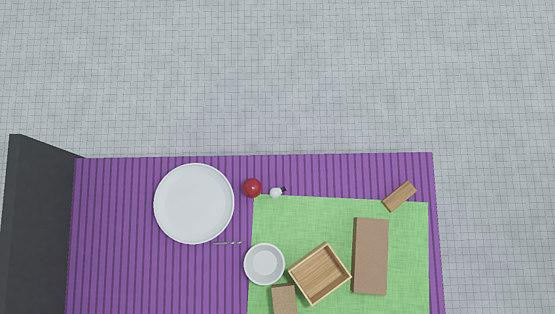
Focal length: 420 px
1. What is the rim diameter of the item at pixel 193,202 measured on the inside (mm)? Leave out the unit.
167
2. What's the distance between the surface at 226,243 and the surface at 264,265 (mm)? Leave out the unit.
95
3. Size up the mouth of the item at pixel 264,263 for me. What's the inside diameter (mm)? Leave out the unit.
77
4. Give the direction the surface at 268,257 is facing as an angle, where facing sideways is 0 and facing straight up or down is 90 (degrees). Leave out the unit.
90
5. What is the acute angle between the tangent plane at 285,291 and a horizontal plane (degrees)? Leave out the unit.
0
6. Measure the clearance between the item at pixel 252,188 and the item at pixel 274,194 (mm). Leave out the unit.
17
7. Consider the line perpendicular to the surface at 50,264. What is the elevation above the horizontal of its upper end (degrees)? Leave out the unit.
0
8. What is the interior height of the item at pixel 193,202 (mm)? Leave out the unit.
14
